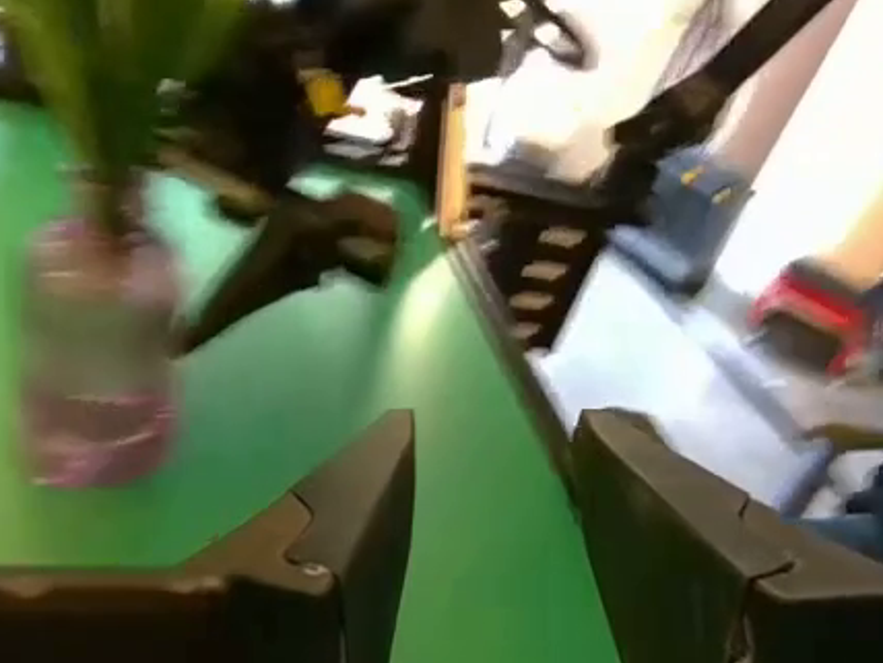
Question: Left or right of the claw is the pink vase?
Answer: left

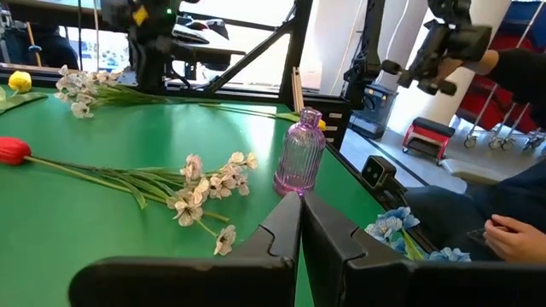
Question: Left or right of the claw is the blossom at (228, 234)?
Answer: left

